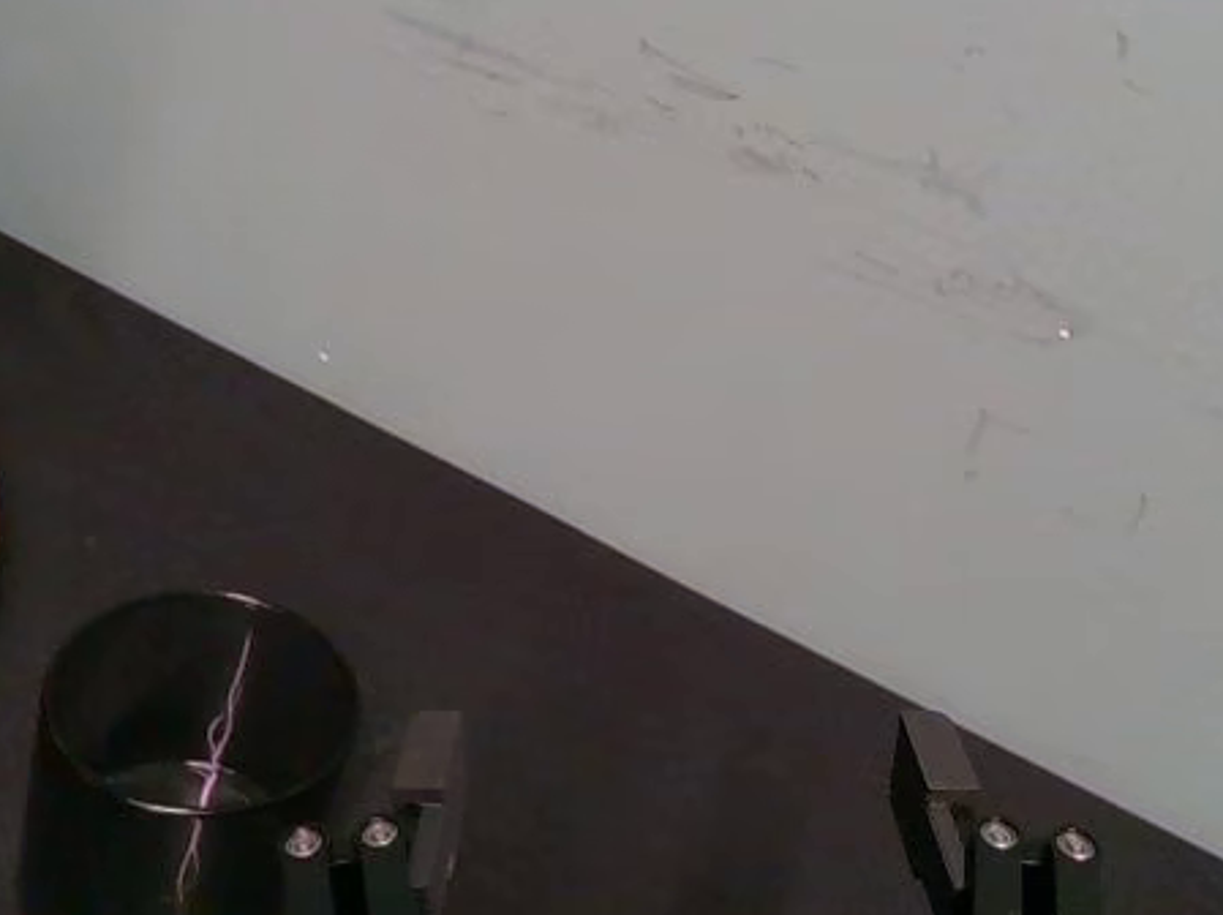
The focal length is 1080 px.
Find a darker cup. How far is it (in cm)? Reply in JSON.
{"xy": [197, 717], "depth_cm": 27.0}
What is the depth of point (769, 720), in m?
0.380
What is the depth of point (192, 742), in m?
0.275
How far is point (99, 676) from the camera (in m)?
0.243
